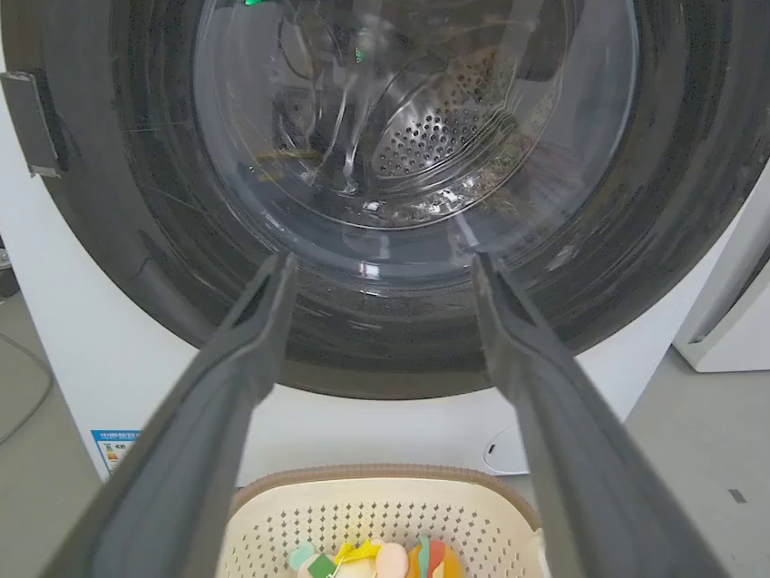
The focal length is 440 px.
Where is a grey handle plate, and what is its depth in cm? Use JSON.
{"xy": [31, 123], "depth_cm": 24.9}
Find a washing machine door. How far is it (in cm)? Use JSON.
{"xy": [116, 198], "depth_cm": 28.7}
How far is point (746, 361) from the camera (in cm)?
76.0
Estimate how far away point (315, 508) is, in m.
0.427
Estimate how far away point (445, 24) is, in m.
0.310
